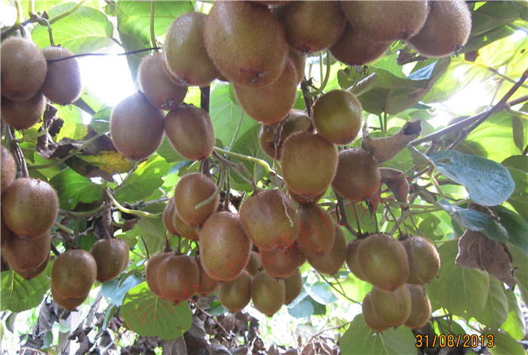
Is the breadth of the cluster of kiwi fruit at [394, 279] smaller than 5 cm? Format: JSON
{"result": false}
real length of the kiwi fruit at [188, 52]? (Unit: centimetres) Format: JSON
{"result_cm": 6.1}
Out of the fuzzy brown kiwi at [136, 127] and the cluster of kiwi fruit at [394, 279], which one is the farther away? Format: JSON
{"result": "cluster of kiwi fruit"}
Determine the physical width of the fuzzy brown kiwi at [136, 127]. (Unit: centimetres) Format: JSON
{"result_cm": 5.3}
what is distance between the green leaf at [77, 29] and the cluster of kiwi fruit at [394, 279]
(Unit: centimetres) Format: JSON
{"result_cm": 50.4}
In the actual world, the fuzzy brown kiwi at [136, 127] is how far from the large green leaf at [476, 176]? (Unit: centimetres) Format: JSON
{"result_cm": 34.4}
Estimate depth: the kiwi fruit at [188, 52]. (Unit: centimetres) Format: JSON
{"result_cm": 45.0}
